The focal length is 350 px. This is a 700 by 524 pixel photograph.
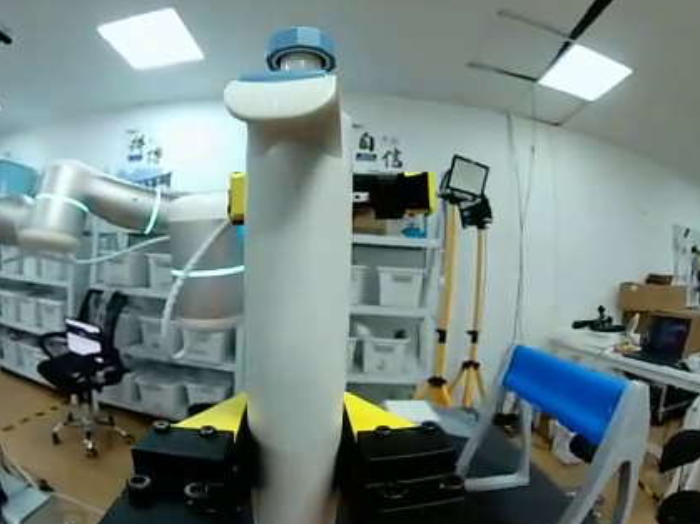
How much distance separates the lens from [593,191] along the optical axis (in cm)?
275.6

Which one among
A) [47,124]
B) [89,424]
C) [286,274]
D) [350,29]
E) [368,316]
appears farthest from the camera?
[47,124]

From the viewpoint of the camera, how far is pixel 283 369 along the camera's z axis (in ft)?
0.245

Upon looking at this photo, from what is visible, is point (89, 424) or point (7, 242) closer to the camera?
point (7, 242)

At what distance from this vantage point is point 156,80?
90.65 inches

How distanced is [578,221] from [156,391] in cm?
365.3

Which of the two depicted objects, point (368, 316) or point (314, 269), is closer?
point (314, 269)

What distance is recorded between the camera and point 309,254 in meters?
0.074

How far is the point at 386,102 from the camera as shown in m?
2.707

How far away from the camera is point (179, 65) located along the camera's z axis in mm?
2142

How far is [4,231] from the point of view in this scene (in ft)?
1.485

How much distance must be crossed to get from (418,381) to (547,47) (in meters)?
2.330

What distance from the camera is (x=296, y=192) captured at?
0.237 feet

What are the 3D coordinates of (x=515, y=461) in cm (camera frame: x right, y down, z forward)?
(35.7, 40.1, 58.5)

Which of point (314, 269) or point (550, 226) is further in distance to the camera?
point (550, 226)

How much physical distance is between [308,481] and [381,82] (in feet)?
9.346

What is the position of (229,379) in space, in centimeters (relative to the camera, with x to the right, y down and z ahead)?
(-79.2, 79.7, 218.0)

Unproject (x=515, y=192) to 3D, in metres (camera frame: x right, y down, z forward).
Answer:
(1.401, -0.573, 2.693)

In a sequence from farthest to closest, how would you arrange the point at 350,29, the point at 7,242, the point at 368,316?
the point at 368,316
the point at 350,29
the point at 7,242

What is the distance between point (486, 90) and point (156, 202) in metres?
2.668

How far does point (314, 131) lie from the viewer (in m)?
0.072

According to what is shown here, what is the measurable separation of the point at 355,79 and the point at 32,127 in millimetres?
3595

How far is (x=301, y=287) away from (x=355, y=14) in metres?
2.187
